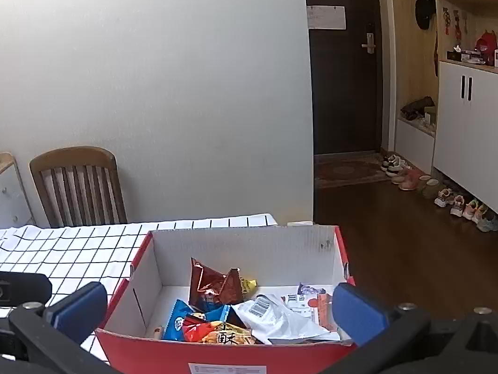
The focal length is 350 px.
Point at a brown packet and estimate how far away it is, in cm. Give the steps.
Pixel: (212, 283)
Opposite edges: (190, 284), (242, 287)
Span in pixels = √((242 - 190)² + (287 - 284)²) = 52 px
Physical span ≈ 7.2 cm
Depth = focal length × physical span / span in pixels = 350 × 7.2 / 52 = 48.5 cm
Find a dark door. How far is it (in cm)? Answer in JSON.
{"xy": [341, 40], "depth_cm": 260.9}
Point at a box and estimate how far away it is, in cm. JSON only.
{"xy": [159, 358], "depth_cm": 33.6}
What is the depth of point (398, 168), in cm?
254.7
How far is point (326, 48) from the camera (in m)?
2.639
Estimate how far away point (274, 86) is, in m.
1.280
